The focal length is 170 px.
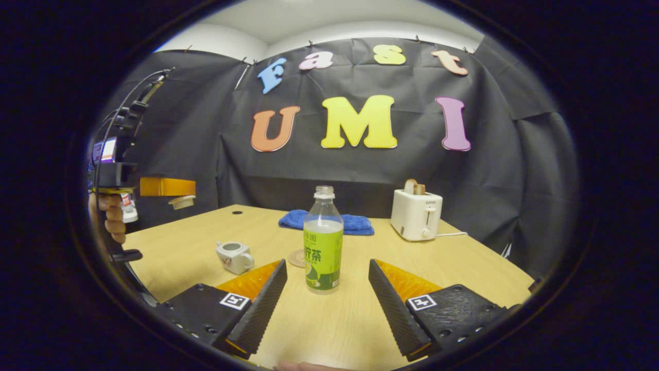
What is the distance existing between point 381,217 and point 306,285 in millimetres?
558

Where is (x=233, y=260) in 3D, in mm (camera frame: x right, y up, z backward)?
(-191, -158, -256)

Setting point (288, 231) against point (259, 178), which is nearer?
point (288, 231)

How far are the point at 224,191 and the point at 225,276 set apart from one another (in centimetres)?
100.6

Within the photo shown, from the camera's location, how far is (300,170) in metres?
0.832

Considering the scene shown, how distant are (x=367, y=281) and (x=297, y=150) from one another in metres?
0.757

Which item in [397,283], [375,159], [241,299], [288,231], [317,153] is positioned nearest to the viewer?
[241,299]

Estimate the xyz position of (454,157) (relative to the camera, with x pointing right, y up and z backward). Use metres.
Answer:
(0.552, 0.162, -0.569)

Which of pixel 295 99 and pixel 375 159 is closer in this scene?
pixel 375 159

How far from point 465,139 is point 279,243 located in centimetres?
87.7

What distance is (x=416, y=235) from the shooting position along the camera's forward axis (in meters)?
0.454

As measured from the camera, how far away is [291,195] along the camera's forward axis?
2.809ft

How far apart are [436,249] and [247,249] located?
0.501m

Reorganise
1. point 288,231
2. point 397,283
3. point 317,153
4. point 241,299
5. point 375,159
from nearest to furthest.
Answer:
point 241,299 → point 397,283 → point 288,231 → point 375,159 → point 317,153

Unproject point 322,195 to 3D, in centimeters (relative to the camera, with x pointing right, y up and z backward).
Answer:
(-1.3, -1.0, -24.2)

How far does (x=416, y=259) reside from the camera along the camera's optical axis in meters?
0.346

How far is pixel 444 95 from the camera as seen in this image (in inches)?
21.71

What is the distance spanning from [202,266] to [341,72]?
116.9 centimetres

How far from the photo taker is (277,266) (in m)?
0.125

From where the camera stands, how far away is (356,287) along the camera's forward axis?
0.261 meters

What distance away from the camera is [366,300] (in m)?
0.218

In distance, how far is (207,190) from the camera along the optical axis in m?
1.002

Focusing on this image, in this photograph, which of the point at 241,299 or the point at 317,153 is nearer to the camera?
the point at 241,299
